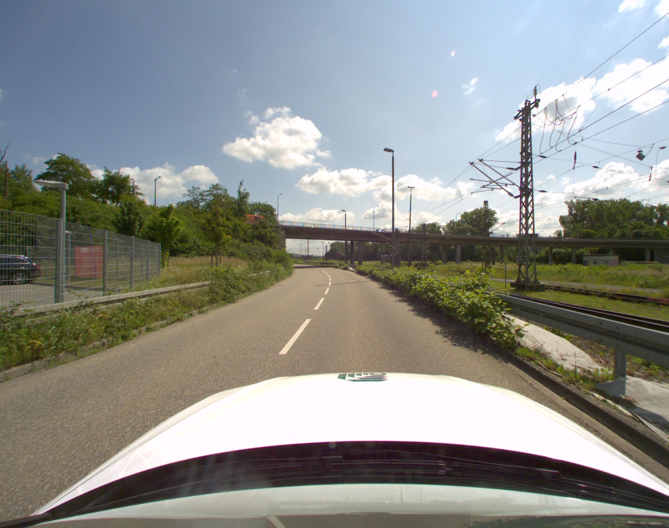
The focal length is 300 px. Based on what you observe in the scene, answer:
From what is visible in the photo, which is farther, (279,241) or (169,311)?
(279,241)

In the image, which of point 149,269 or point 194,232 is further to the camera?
point 194,232

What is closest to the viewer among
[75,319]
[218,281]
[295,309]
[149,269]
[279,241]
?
[75,319]

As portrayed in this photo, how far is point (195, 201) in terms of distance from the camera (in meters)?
64.7

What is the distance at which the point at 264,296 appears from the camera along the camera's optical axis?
1352cm

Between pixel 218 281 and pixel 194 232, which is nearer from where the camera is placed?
pixel 218 281

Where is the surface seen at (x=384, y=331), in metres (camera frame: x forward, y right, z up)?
(6.23, 1.07, -1.40)

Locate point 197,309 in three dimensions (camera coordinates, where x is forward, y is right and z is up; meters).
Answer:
(9.45, -4.10, -1.36)

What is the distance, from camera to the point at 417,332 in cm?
626

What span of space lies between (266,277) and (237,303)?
18.7ft

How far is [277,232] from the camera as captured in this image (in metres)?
52.7

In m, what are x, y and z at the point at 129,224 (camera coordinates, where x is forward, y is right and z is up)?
(27.05, -17.32, 3.31)

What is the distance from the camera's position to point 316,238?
6496 cm

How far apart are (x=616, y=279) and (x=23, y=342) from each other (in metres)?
30.2

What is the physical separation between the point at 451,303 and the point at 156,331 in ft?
21.5

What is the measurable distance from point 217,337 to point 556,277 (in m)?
27.8

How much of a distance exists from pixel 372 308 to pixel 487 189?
12.5 meters

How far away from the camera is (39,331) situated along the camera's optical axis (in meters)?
5.10

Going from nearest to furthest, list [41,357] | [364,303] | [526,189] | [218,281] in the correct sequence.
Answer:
[41,357] → [364,303] → [218,281] → [526,189]

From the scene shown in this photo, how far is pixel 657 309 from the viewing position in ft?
32.7

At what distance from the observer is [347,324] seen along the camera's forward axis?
7.10 meters

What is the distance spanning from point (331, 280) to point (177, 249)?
69.5 feet

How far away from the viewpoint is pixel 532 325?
5.42 meters
